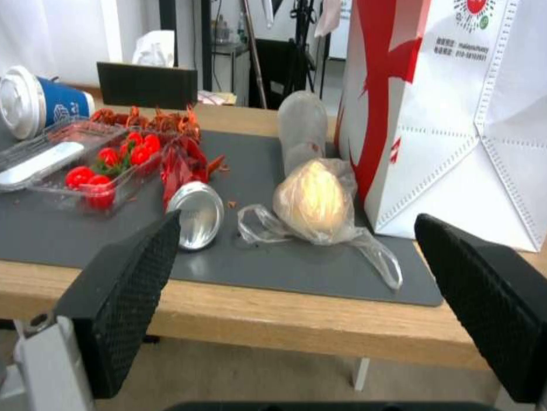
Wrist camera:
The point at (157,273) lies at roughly 3.8 inches from the camera.
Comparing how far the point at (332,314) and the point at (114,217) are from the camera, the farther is the point at (114,217).
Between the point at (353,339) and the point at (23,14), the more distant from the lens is the point at (23,14).
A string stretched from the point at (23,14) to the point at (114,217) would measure 31.3 inches.
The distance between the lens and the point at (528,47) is 10.3 inches.
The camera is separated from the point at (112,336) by 2.8 inches.
